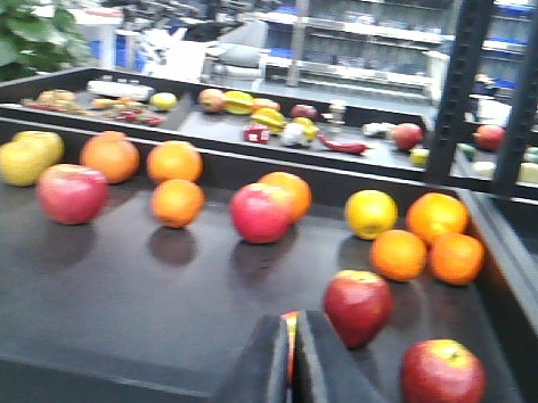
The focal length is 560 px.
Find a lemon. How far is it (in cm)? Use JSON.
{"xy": [369, 212], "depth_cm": 91.8}
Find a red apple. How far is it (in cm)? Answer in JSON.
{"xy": [71, 189], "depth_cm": 81.4}
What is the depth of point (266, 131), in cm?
138.3
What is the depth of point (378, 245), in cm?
80.7
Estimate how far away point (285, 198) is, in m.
0.868
